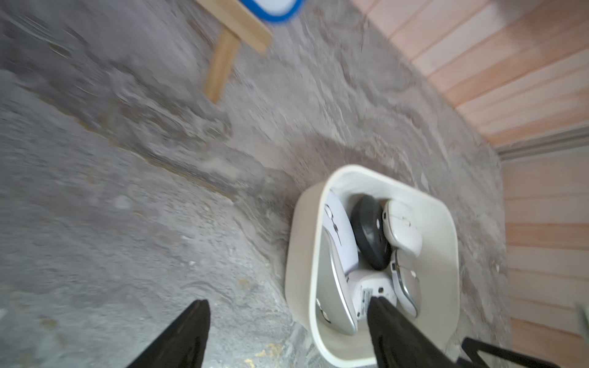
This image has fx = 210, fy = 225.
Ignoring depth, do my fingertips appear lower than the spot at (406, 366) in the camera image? No.
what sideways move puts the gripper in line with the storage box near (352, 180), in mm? Right 70 mm.
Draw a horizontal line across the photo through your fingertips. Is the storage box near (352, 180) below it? No.
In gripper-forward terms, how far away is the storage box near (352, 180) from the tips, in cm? 14.5 cm.
